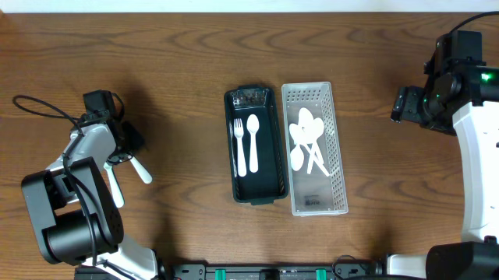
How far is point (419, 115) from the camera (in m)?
0.641
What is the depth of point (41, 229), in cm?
45.8
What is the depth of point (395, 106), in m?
0.672
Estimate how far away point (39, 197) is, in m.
0.461
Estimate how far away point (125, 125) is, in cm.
85.3
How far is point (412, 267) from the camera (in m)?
0.585
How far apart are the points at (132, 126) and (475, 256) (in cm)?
72.1
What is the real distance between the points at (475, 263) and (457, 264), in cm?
3.3
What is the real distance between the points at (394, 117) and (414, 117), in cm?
3.9
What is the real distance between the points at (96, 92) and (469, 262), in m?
0.695
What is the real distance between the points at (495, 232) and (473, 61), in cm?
25.9
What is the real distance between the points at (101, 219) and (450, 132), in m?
0.593
